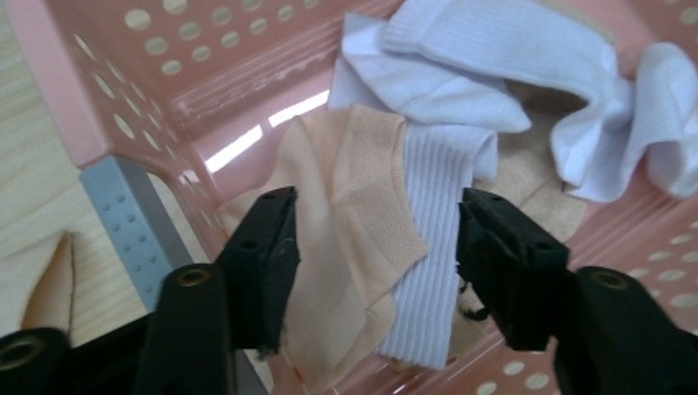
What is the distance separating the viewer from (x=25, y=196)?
169mm

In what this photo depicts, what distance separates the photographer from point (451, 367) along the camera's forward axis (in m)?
0.168

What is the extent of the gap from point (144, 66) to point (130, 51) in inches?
0.41

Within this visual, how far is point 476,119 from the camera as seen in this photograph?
0.146 meters

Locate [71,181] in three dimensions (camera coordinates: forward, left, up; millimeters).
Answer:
(172, 134, 7)

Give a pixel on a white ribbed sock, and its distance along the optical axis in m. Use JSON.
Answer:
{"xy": [437, 247], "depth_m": 0.153}

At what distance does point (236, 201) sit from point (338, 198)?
48 millimetres

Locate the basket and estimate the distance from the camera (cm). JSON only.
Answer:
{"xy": [237, 107], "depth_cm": 18.3}

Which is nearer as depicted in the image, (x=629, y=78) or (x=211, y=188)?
(x=211, y=188)

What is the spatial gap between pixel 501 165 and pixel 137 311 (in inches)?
7.10

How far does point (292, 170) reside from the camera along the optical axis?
6.17 inches

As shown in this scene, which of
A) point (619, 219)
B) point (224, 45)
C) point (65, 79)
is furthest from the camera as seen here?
point (619, 219)

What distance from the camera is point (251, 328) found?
2.79 inches

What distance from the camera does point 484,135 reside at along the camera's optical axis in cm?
14.3

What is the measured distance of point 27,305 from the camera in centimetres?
14.5

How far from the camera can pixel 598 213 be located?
189mm

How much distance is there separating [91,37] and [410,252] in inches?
5.58

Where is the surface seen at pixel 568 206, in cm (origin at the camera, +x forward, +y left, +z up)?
(17.6, -11.0, -0.5)

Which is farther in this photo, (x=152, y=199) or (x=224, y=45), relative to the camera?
(x=224, y=45)
